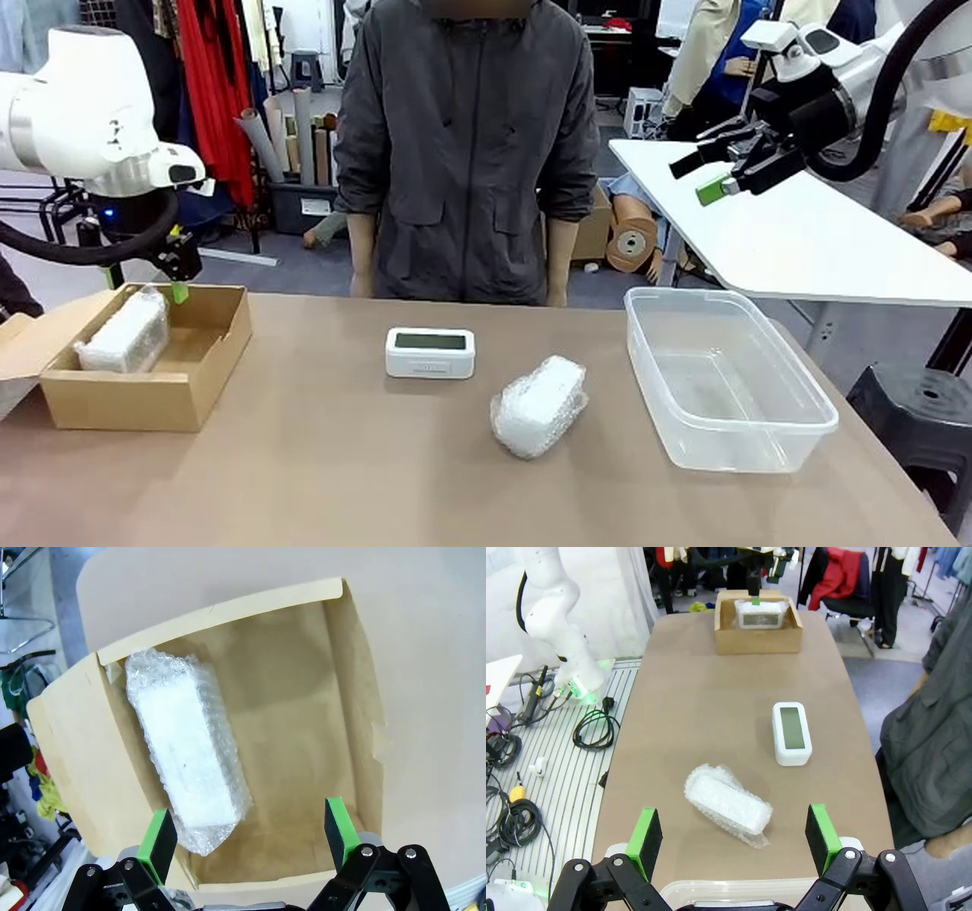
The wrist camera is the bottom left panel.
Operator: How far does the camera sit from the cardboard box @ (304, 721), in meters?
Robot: about 0.27 m
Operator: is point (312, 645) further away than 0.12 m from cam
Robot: yep
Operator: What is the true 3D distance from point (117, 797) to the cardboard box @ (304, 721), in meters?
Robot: about 0.19 m
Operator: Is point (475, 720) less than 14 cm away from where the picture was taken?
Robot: nope
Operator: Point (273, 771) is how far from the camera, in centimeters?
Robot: about 29 cm
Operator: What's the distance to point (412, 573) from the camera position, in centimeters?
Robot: about 21 cm
